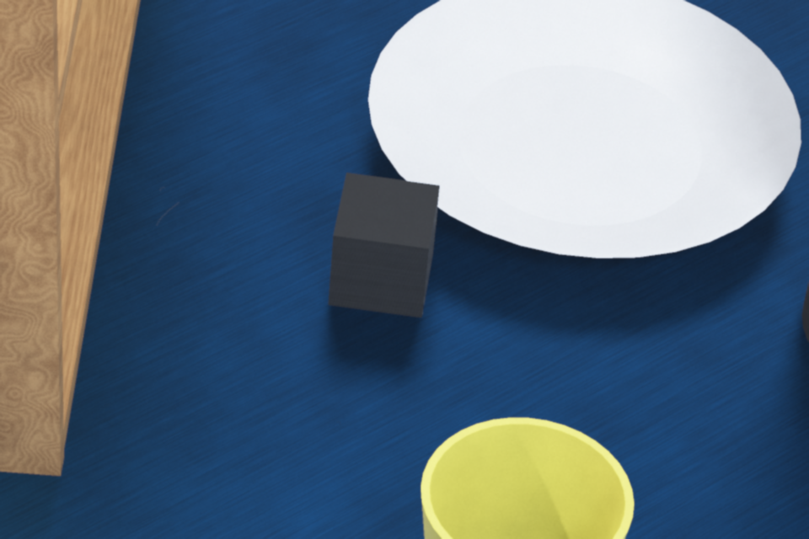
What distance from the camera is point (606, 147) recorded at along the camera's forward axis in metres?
1.332

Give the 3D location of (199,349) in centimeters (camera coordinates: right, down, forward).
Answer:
(-8.6, 3.4, 122.5)

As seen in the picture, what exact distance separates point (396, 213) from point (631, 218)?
0.122m

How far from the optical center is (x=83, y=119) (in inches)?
51.58

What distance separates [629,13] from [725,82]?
0.061 meters

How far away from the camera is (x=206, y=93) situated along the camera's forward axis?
134.6 cm

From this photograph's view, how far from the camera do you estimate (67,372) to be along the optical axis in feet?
3.919

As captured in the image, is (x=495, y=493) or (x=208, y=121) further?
(x=208, y=121)

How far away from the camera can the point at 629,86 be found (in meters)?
1.365

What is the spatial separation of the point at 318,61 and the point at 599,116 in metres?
0.135

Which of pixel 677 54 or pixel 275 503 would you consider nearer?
pixel 275 503

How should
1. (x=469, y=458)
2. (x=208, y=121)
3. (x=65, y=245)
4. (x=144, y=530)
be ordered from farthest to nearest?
(x=208, y=121) > (x=65, y=245) > (x=144, y=530) > (x=469, y=458)

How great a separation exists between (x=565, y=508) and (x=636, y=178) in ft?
0.873

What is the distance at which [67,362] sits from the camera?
1.199m

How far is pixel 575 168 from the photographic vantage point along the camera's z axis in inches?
51.96

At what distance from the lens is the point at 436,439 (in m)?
1.197

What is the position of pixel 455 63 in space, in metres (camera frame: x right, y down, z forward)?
(0.024, -0.096, 1.357)
